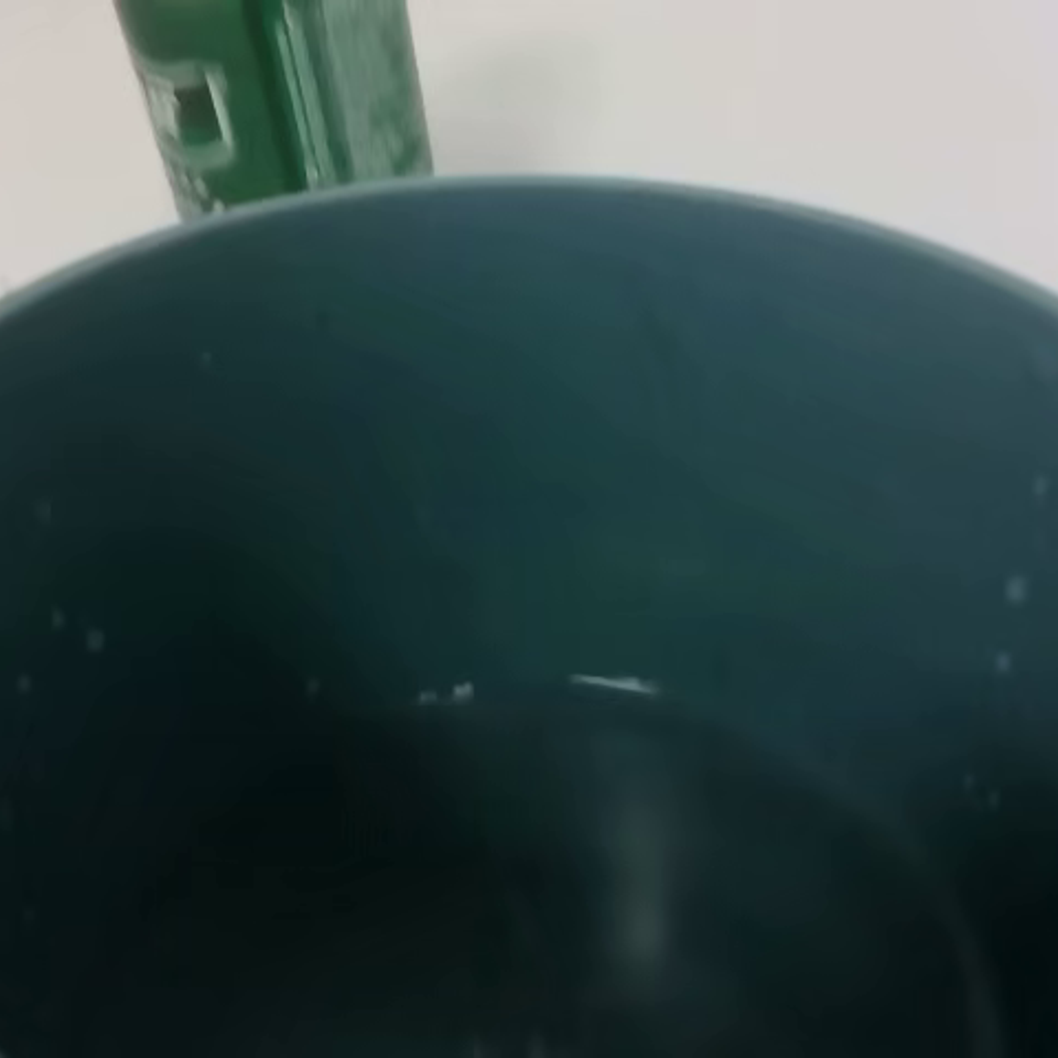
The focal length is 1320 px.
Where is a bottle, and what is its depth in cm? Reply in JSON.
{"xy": [276, 98], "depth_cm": 26.9}
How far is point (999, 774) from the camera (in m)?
0.12
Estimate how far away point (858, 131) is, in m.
0.36
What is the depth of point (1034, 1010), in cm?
10.9
